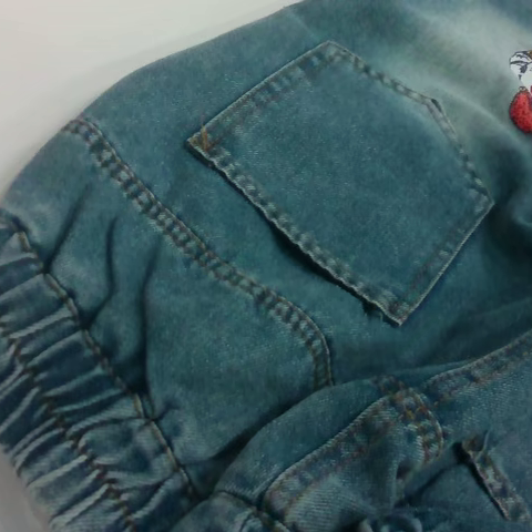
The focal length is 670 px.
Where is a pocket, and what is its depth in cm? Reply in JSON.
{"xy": [353, 161], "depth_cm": 32.8}
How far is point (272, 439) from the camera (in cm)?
23.7
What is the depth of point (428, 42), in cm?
38.5
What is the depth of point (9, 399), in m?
0.22
